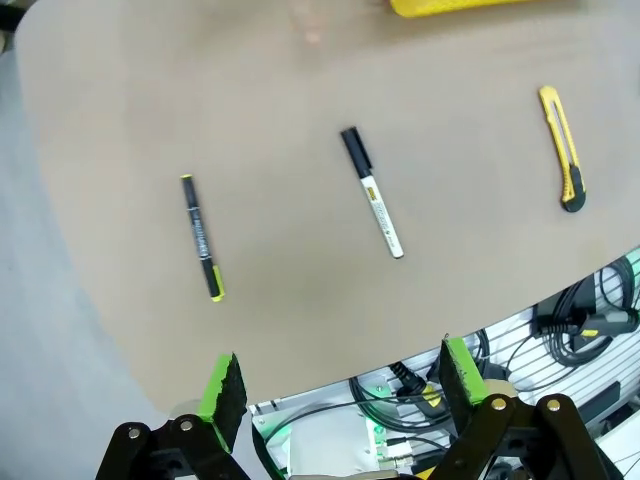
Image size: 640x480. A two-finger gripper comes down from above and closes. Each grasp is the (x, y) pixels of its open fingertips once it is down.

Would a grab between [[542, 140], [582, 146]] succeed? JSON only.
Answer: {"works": true}

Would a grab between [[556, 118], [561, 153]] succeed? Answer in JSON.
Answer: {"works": false, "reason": "too_narrow"}

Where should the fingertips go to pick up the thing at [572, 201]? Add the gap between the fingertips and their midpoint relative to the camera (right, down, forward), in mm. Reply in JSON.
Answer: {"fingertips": [[549, 158], [577, 140]], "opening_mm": 48, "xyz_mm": [274, -104, 329]}

